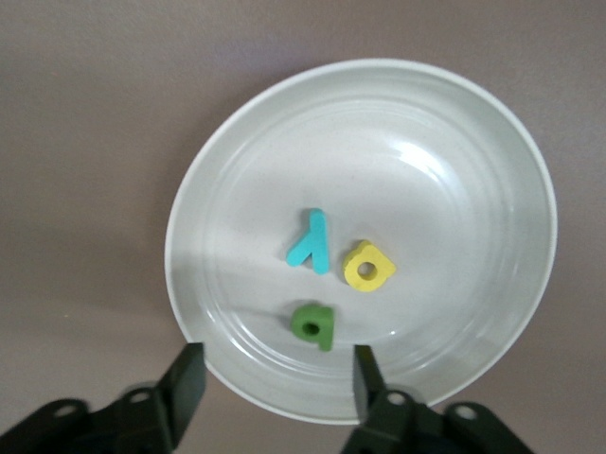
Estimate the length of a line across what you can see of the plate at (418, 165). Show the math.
Real size: about 19.4 cm
Opposite edges: (168, 285), (553, 192)
Apparent size = sqrt((553 - 168)^2 + (285 - 192)^2) = 396 px
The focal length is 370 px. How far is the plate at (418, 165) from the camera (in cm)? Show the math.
Distance = focal length * real size / apparent size = 370 * 19.4 / 396 = 18.1 cm
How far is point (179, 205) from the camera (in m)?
0.17
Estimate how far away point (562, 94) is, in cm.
18.9
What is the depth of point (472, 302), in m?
0.21
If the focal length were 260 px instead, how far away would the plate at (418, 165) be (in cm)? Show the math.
Distance = focal length * real size / apparent size = 260 * 19.4 / 396 = 12.7 cm
